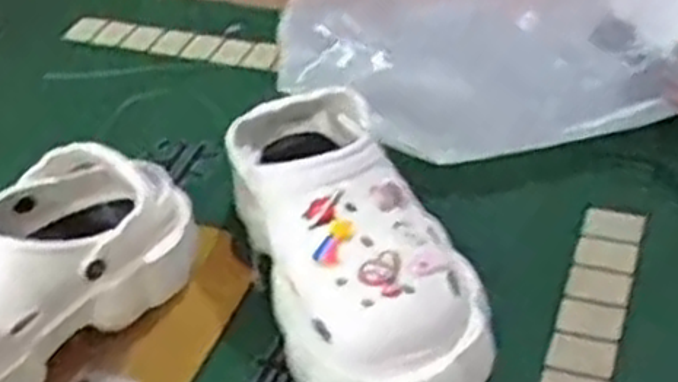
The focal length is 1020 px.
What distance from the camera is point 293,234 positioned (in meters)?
0.61

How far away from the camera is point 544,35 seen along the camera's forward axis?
0.81 m

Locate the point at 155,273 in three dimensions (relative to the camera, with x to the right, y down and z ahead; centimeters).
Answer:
(-11.6, 5.2, 64.3)

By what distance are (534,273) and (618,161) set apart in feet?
0.49

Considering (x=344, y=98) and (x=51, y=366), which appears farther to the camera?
(x=344, y=98)

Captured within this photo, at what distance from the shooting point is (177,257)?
0.66 m

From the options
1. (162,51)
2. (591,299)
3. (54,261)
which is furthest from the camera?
(162,51)

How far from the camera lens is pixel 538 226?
2.317ft

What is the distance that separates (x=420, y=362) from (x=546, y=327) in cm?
10.9

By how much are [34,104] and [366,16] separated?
0.29 metres

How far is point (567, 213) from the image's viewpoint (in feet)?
2.38

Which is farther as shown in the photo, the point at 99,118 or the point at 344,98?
the point at 99,118

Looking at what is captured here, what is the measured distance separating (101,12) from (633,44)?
1.598 feet

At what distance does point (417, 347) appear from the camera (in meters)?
0.57

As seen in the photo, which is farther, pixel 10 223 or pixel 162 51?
pixel 162 51

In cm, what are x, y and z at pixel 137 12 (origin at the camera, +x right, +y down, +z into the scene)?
(-18.9, -16.8, 95.7)

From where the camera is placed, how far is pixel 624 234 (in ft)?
2.33

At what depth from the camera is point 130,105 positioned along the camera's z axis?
83.6 cm

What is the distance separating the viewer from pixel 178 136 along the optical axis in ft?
2.74

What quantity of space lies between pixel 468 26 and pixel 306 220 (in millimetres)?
298

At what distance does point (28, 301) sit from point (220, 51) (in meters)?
0.38

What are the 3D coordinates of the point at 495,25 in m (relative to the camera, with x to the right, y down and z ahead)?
(0.127, -0.135, 0.828)

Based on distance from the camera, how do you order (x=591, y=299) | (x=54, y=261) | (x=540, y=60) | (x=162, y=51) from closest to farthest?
1. (x=54, y=261)
2. (x=591, y=299)
3. (x=540, y=60)
4. (x=162, y=51)
